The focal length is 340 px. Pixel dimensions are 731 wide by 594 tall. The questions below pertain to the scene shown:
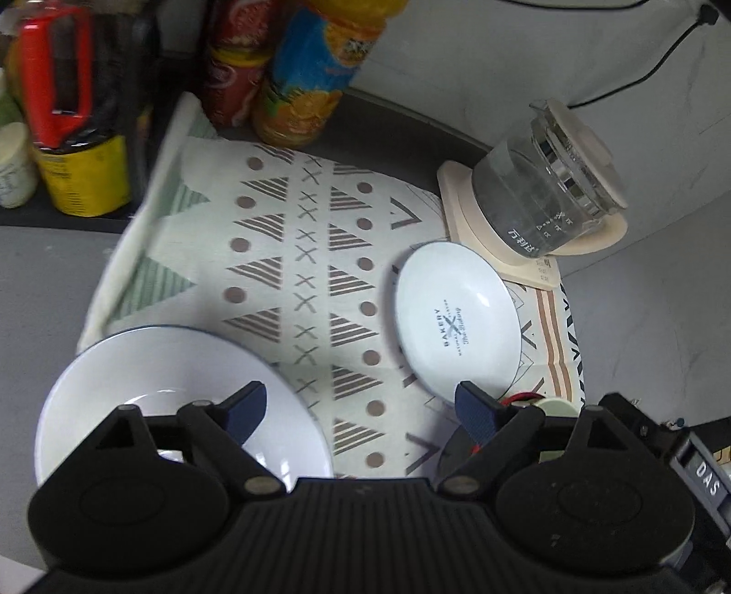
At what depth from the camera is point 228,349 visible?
7.99 inches

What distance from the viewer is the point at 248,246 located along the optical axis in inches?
10.80

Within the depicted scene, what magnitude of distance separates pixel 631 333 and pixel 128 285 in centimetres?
112.5

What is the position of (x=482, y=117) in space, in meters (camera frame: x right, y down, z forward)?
(0.166, -0.257, 0.395)

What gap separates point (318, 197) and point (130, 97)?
22.2cm

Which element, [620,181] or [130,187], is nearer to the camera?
[130,187]

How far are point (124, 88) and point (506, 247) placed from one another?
38.2cm

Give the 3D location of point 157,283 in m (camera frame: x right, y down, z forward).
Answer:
(-0.157, -0.016, 0.229)

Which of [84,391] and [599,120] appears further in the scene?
[599,120]

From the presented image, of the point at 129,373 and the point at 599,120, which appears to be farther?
the point at 599,120

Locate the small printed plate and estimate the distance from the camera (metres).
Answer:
(457, 320), 0.351 metres

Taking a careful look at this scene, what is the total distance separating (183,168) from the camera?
25.0 cm

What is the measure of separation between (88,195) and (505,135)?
0.507 metres

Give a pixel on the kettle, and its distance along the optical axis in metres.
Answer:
(548,182), 0.287 metres

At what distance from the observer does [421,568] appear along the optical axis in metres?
0.039

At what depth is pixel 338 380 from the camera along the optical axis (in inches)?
10.74

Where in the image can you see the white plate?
[173,402]

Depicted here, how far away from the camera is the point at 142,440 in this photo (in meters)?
0.070

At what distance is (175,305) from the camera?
23.1 centimetres

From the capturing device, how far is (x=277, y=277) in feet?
0.909
